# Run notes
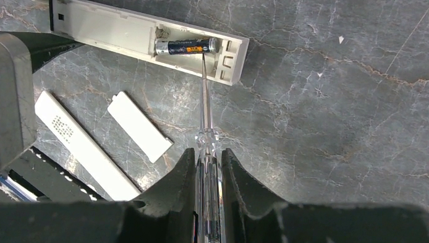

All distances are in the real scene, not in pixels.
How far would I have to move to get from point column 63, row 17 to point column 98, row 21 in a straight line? 3.4 cm
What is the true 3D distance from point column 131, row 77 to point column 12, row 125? 14.2 cm
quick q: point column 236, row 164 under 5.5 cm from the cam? no
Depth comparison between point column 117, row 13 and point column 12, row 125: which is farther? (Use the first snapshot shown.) point column 117, row 13
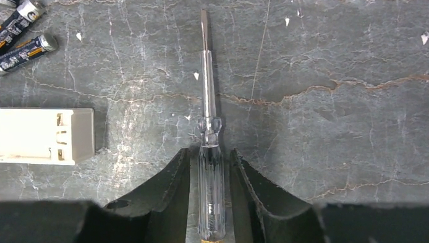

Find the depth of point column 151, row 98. 15.4 cm
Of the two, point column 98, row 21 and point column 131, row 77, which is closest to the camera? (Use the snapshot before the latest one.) point column 98, row 21
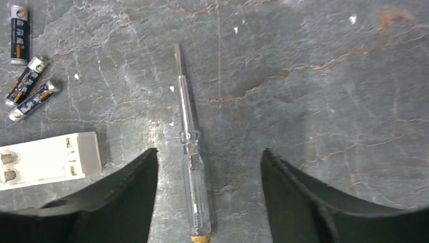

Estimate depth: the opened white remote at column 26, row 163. 18.1 cm
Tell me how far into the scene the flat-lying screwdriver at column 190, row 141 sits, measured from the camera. 18.0 cm
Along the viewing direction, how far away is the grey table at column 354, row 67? 16.6 cm
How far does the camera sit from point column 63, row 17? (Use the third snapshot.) 19.3 cm
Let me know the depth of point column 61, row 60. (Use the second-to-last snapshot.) 15.5 cm
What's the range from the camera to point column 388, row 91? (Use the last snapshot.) 16.3 cm
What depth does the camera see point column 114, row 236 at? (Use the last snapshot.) 7.8 cm
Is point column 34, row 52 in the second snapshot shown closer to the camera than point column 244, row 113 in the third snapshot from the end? yes
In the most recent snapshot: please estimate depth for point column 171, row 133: 18.3 cm
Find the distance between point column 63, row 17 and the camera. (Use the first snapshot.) 19.9 cm
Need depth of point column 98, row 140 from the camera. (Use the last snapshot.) 19.0 cm
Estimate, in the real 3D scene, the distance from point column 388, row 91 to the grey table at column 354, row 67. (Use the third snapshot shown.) 2.6 cm
